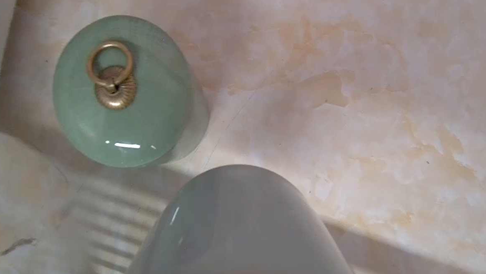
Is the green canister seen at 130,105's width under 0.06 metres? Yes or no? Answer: no
